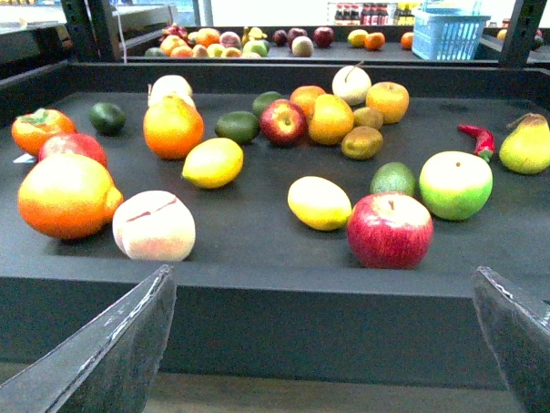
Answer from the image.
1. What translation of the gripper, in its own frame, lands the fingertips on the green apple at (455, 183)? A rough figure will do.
right by 18 cm, down by 13 cm, forward by 30 cm
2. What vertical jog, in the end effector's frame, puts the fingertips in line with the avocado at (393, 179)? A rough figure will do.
down by 14 cm
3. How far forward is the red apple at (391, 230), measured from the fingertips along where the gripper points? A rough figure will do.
19 cm
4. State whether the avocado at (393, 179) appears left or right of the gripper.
right
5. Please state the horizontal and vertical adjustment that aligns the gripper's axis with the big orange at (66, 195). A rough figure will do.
left by 24 cm, down by 11 cm
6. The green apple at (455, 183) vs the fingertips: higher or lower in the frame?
higher
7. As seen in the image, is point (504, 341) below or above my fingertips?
below
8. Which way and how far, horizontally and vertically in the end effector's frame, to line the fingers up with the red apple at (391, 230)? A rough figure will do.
right by 8 cm, down by 12 cm
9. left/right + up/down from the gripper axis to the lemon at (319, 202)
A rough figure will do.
right by 2 cm, down by 14 cm
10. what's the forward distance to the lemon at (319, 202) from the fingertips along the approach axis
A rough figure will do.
28 cm
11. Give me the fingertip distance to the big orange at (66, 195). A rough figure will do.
36 cm
